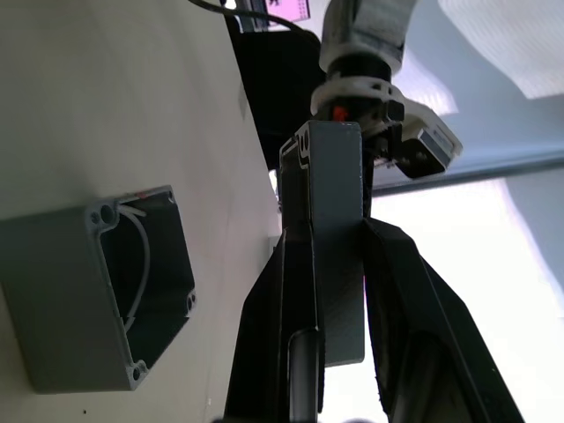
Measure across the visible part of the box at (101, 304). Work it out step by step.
Actual size ≈ 7.4 cm
Edges: (81, 205), (120, 390)
Size in pixels = sqrt((120 - 81)^2 + (390 - 205)^2) = 189 px
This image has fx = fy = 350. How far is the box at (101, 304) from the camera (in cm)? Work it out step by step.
Distance from the camera = focal length * actual size / size in pixels = 350 * 7.4 / 189 = 13.7 cm
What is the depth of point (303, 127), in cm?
10.8
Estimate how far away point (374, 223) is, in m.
0.094
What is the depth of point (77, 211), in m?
0.130
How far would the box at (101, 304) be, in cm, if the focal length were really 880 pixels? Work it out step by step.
Distance from the camera = focal length * actual size / size in pixels = 880 * 7.4 / 189 = 34.5 cm
